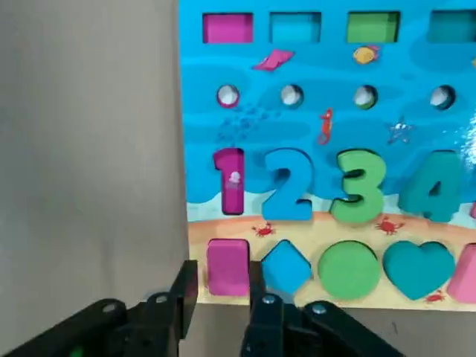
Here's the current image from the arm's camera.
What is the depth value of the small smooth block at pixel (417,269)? 16.1 centimeters
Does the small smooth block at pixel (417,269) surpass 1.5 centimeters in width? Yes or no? yes
